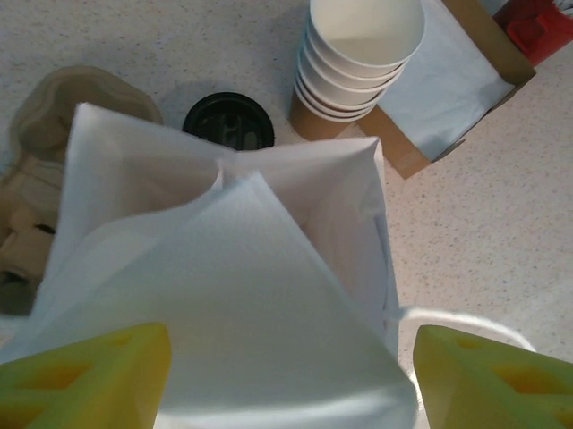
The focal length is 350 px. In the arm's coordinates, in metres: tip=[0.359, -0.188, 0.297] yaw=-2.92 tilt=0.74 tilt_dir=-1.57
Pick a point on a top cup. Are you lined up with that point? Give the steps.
Top cup: at (364, 37)
Spot straight below the gripper: (283, 337)
Offset right in the picture ~ 0.092 m
Offset up in the picture ~ 0.234 m
Picture right, in the arm's axes = (cos(yaw), sin(yaw)) = (cos(-2.92), sin(-2.92)) = (-0.976, -0.220)
Picture up, in the arm's axes = (-sin(yaw), cos(yaw)) = (0.220, -0.976)
Move = offset right * picture right + offset up * picture up = 0.092 * (-0.976, -0.220) + 0.234 * (0.220, -0.976) = (-0.038, -0.249) m
Target = tip + move = (0.359, -0.188) + (-0.038, -0.249) = (0.321, -0.437) m
Length of the move = sqrt((-0.038)**2 + (-0.249)**2) = 0.252 m
Lined up (within 0.02 m)? 0.252 >= 0.02, so no
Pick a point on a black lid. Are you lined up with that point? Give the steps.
Black lid: at (229, 120)
Spot straight below the gripper: (283, 337)
Offset right in the picture ~ -0.020 m
Offset up in the picture ~ 0.192 m
Picture right, in the arm's axes = (cos(yaw), sin(yaw)) = (cos(-2.92), sin(-2.92)) = (-0.976, -0.220)
Picture up, in the arm's axes = (-sin(yaw), cos(yaw)) = (0.220, -0.976)
Move = offset right * picture right + offset up * picture up = -0.020 * (-0.976, -0.220) + 0.192 * (0.220, -0.976) = (0.062, -0.183) m
Target = tip + move = (0.359, -0.188) + (0.062, -0.183) = (0.421, -0.371) m
Length of the move = sqrt(0.062**2 + (-0.183)**2) = 0.193 m
Lined up (within 0.02 m)? 0.193 >= 0.02, so no
